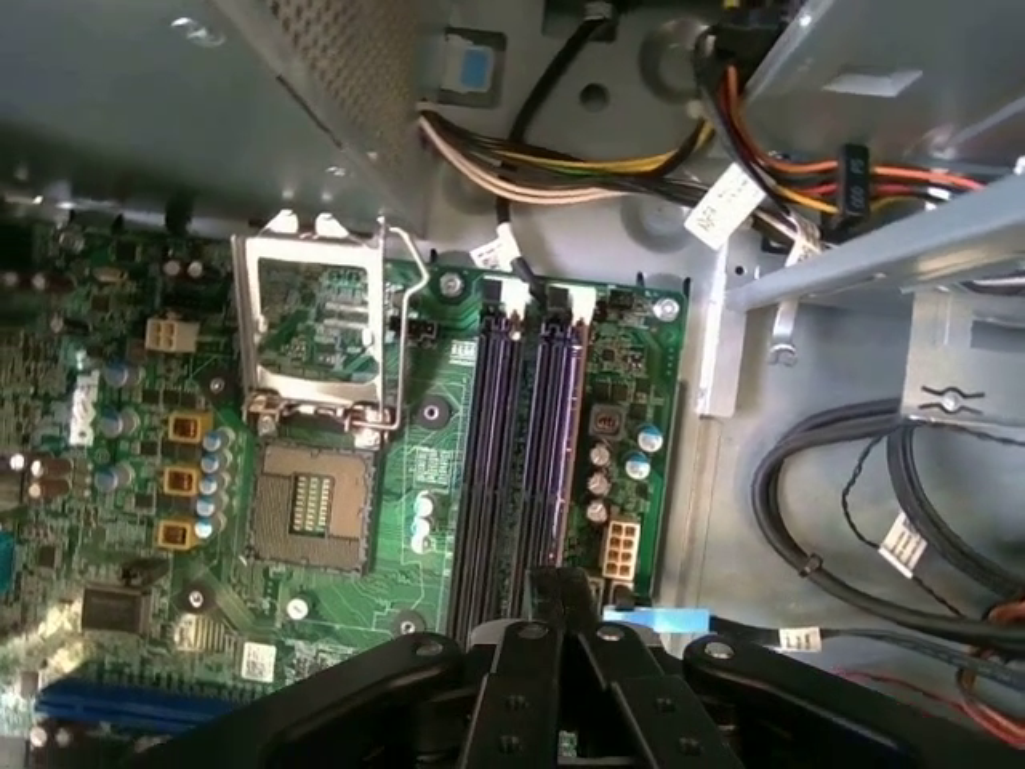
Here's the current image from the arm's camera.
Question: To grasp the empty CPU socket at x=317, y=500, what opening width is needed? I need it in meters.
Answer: 0.040

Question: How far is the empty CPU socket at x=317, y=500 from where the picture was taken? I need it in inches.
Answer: 8.6

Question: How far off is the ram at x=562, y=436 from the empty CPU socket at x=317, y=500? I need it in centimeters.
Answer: 8.8

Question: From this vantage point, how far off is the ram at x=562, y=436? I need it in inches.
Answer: 7.8

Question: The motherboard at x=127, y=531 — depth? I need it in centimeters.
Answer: 22.1

